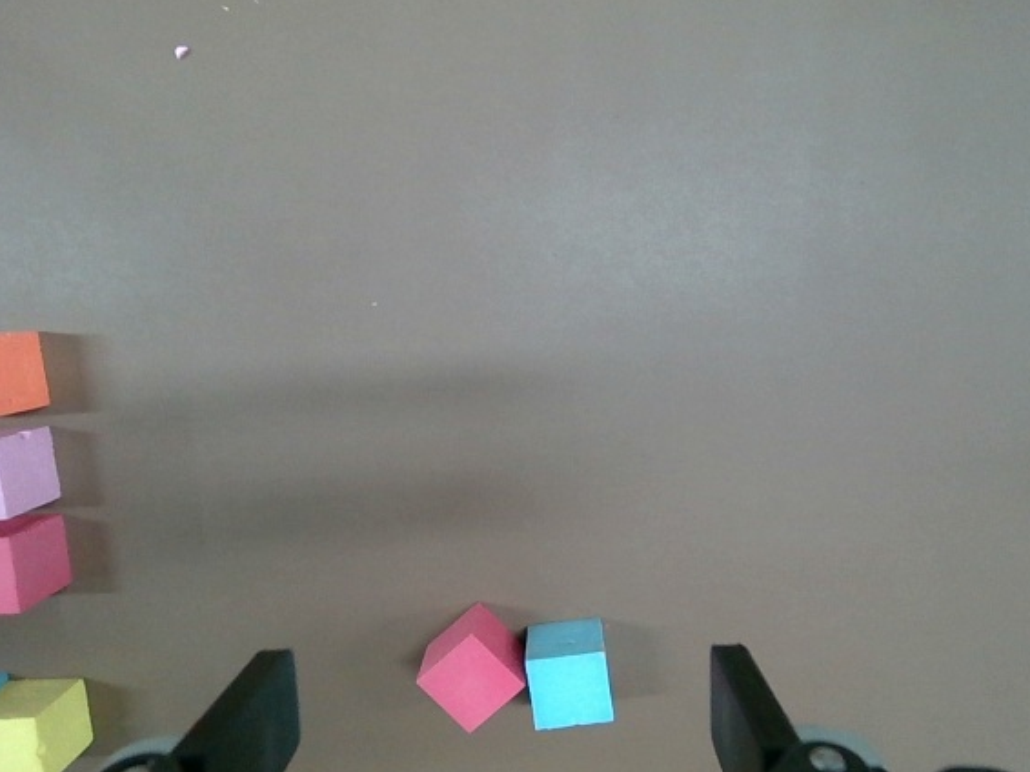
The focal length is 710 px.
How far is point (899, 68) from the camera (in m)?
0.520
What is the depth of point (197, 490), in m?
0.567
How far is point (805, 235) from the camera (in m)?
0.539
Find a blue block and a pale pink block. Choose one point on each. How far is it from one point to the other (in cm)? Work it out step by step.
Blue block: at (566, 660), depth ≈ 53.4 cm
Pale pink block: at (11, 470), depth ≈ 51.4 cm
Difference across the image ≈ 43.5 cm
Depth difference = 53.4 - 51.4 = 2.0 cm
Straight-line distance = √(difference across the image² + depth difference²) = √(43.5² + 2.0²) = 43.5 cm
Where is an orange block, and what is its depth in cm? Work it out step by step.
Pixel: (4, 361)
Opposite edges: (3, 334), (7, 414)
Size in pixels = √((7 - 3)² + (414 - 334)²) = 80 px
Real size ≈ 5.8 cm
Depth = focal length · real size / size in pixels = 710 · 5.8 / 80 = 51.5 cm
